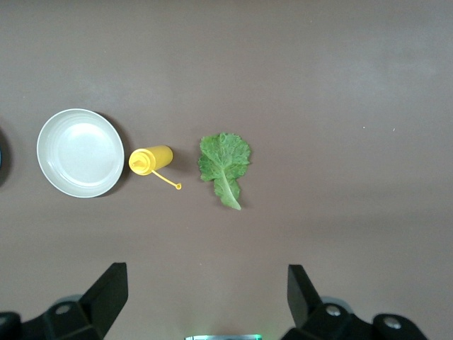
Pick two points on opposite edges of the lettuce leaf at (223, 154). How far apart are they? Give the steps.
True size ≈ 13.8 cm
Edge pixels: (216, 194), (228, 133)
Size in pixels = √((228 − 216)² + (194 − 133)²) = 62 px
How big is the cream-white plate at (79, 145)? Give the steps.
True size ≈ 19.8 cm
Edge pixels: (80, 109), (80, 197)
Size in pixels = 197 − 109 = 88 px
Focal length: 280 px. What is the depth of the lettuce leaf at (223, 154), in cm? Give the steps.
Distance = focal length × true size ÷ size in pixels = 280 × 13.8 ÷ 62 = 62.3 cm
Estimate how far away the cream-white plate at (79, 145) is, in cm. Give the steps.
Distance = focal length × true size ÷ size in pixels = 280 × 19.8 ÷ 88 = 63.0 cm
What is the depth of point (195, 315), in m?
0.688
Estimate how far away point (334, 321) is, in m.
0.098
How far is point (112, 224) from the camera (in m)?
0.657
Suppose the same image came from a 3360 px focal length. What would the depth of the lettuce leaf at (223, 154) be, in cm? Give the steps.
Distance = focal length × true size ÷ size in pixels = 3360 × 13.8 ÷ 62 = 747.9 cm
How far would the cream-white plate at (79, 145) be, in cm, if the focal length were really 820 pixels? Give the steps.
Distance = focal length × true size ÷ size in pixels = 820 × 19.8 ÷ 88 = 184.5 cm
